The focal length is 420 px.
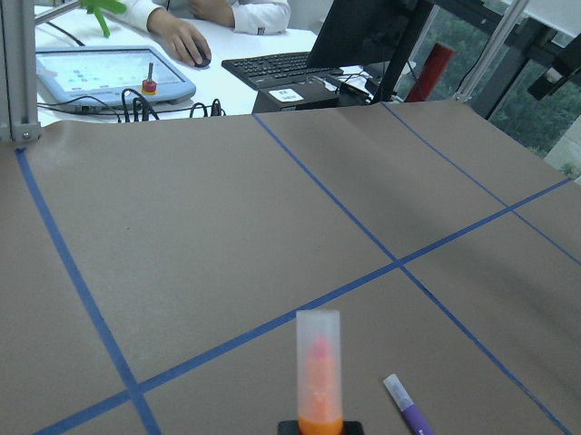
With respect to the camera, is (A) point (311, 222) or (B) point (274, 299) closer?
(B) point (274, 299)

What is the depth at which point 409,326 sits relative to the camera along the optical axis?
1.742 ft

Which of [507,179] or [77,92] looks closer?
[77,92]

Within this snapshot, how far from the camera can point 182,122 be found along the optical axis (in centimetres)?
70.4

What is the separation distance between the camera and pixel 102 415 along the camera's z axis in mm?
343

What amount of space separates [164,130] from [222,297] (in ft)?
1.087

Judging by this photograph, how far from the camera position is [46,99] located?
79.3cm

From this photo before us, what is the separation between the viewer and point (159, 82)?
93.0 centimetres

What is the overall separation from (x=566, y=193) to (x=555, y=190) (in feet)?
0.126

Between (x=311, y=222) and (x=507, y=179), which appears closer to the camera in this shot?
(x=311, y=222)

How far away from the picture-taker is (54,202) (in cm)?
49.1

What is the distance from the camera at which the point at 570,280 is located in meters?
0.743

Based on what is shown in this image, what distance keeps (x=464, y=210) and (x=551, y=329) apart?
0.263 m

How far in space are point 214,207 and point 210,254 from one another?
0.087 m

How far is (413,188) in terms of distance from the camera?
2.634 ft

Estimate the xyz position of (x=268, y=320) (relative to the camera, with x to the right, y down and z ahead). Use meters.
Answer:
(-0.025, 0.112, 0.467)

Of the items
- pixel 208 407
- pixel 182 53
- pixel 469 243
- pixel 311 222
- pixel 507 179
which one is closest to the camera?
pixel 208 407

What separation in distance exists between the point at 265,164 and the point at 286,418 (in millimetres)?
412

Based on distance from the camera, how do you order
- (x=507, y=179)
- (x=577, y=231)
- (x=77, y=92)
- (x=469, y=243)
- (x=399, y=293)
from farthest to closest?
(x=507, y=179)
(x=577, y=231)
(x=77, y=92)
(x=469, y=243)
(x=399, y=293)

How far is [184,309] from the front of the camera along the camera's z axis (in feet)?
1.453

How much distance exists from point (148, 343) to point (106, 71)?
706 millimetres

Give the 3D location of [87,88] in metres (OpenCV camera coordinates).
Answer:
(-0.398, -0.257, 0.825)

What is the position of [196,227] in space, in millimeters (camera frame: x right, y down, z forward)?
(-120, 11, 536)
